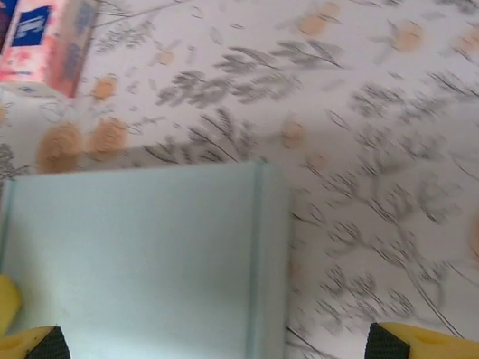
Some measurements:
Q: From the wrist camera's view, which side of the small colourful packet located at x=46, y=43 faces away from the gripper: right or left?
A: Left.
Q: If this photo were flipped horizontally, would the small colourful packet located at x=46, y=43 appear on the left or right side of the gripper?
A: Right.
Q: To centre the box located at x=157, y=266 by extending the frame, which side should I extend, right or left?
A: Left.
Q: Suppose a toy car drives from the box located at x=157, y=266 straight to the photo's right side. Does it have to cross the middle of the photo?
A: Yes.
